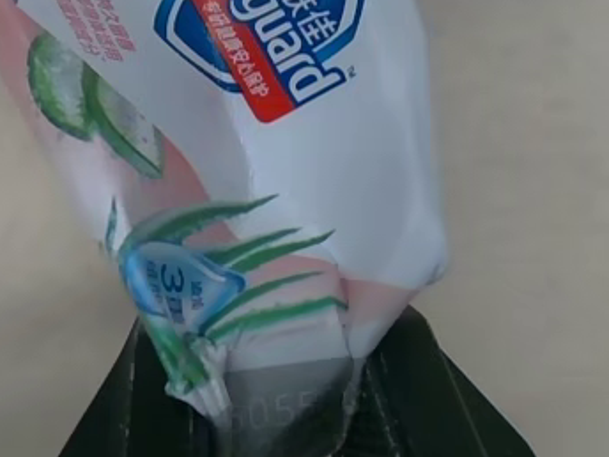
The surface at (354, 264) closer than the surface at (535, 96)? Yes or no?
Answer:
yes
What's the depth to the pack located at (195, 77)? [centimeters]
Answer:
8.0
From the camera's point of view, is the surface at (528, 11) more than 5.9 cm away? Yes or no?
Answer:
yes
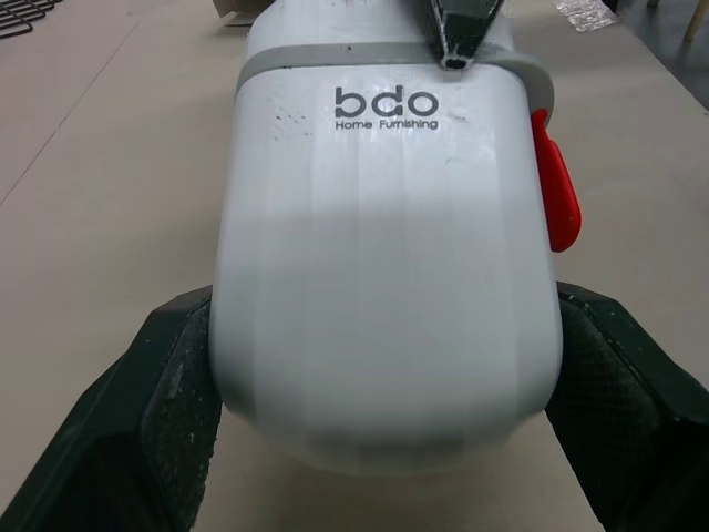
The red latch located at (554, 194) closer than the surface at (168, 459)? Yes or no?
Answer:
no
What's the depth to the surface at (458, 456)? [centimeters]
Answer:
6.7
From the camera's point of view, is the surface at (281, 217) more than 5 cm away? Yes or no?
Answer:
yes
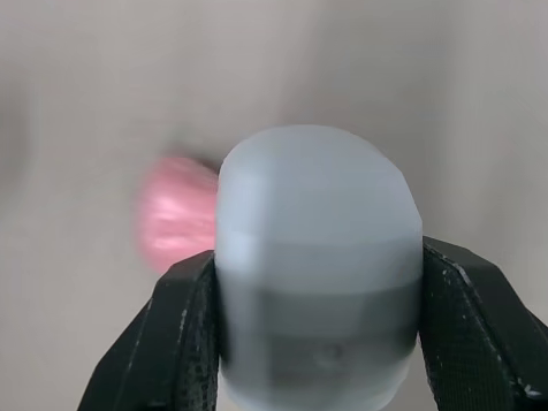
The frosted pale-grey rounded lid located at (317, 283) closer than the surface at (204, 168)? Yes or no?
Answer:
yes
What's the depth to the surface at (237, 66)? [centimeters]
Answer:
17.0
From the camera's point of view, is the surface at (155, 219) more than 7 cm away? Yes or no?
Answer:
yes
